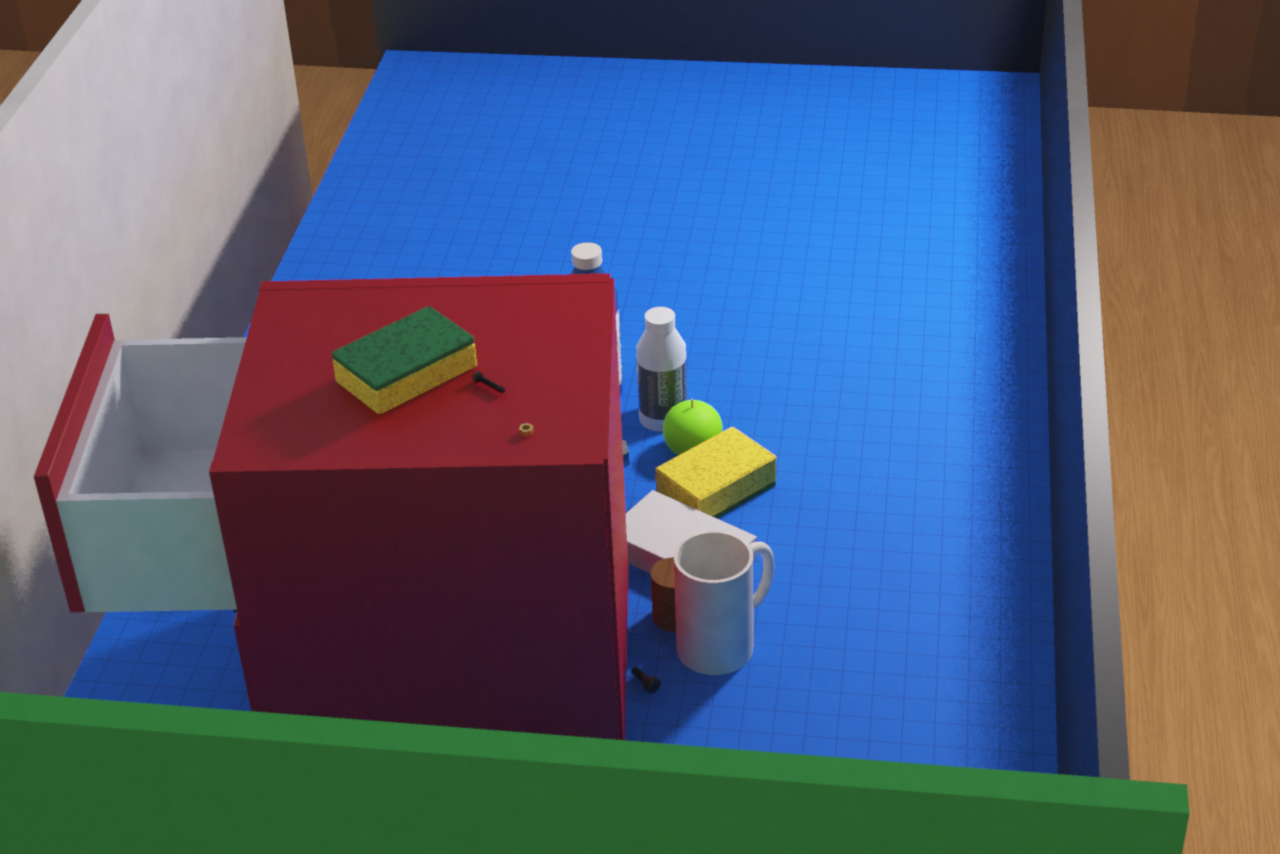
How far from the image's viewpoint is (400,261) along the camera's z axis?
2.425 meters

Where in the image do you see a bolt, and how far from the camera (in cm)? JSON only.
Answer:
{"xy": [487, 382], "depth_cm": 165.5}

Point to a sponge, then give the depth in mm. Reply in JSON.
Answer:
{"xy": [718, 474], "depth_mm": 2032}

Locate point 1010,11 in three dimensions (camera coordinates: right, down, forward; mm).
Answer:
(477, -535, 2686)

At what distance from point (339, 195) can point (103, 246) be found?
1.188ft

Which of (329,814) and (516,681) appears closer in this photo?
(329,814)

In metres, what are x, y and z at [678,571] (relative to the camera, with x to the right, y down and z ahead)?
(0.034, 0.126, 1.817)

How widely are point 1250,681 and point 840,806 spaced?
1939 mm

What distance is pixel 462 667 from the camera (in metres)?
1.707

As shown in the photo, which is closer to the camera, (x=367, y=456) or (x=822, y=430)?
(x=367, y=456)

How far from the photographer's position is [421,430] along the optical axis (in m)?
1.617

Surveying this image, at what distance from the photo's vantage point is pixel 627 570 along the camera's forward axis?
1951mm

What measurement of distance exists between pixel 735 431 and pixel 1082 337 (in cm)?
41.1

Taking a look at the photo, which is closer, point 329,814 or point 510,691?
point 329,814

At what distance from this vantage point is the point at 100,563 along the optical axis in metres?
1.671

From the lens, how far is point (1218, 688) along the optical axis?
2872mm

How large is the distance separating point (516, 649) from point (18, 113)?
30.82 inches

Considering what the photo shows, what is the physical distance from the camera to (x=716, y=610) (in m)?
1.820

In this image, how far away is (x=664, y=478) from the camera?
6.682 feet
